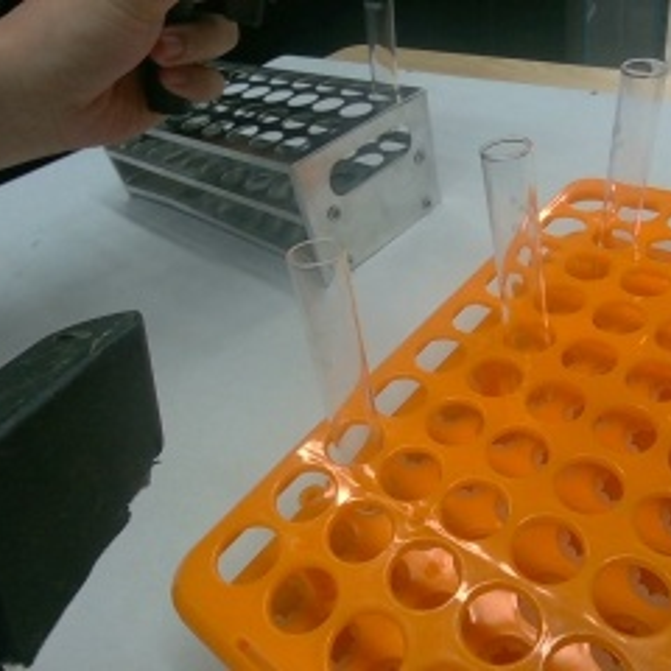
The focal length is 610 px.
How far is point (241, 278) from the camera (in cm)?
36.3
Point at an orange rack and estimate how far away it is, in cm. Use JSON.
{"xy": [529, 538], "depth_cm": 15.9}
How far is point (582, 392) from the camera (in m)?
0.19
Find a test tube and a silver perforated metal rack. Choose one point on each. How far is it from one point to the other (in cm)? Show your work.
Test tube: at (507, 155), depth ≈ 17.1 cm
Silver perforated metal rack: at (297, 160), depth ≈ 29.7 cm
Difference across the image ≈ 9.0 cm
Depth difference = 29.7 − 17.1 = 12.6 cm
Total distance = √(difference across the image² + depth difference²) = √(9.0² + 12.6²) = 15.5 cm
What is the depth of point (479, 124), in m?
0.47
